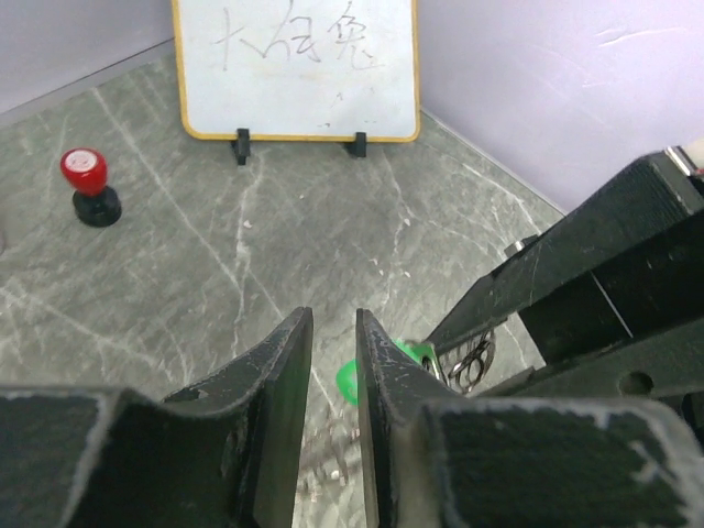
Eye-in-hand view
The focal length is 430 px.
Which side of centre would the red-capped knob appear on in a copy of this photo wrongly mirrored left-to-right once, left or right?
right
Would the red-capped knob sit on the right once the photo is rotated through 180 degrees?
yes
